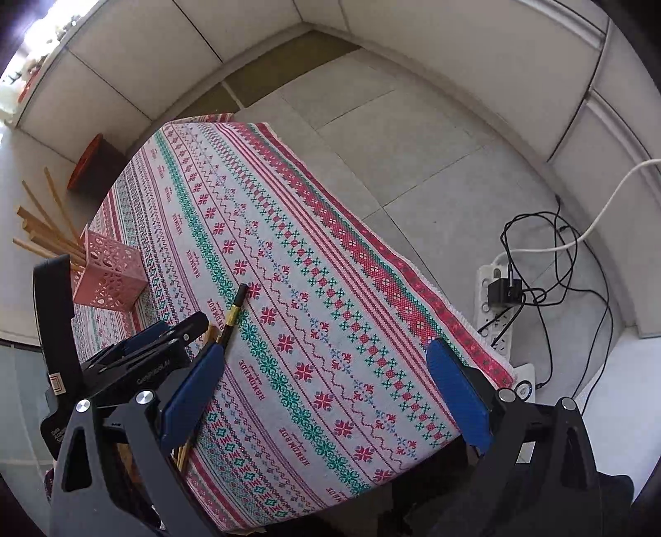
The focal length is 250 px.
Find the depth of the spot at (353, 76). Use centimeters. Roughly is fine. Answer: 61
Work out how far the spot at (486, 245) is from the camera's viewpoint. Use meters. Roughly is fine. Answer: 0.41
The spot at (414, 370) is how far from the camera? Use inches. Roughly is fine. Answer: 7
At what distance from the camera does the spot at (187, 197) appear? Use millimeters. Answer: 288
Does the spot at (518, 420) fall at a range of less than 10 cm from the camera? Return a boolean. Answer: true
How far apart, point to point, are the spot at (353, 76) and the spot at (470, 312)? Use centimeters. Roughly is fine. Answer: 73
